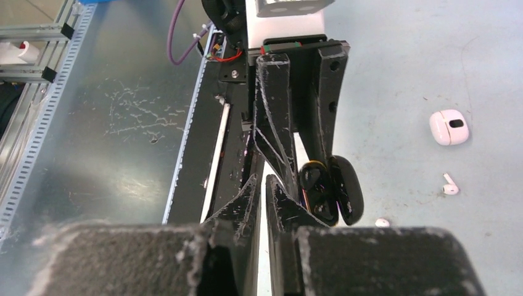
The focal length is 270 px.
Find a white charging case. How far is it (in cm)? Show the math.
Pixel: (449, 129)
Endpoints: (443, 110), (454, 144)
Span in the image = √((454 - 443)² + (144 - 110)²) = 36 px
True span ≈ 5.2 cm
Distance = focal length · true span / span in the image = 270 · 5.2 / 36 = 39.0 cm
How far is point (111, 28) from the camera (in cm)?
63.7
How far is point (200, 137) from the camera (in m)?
0.488
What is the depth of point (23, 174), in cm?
55.8
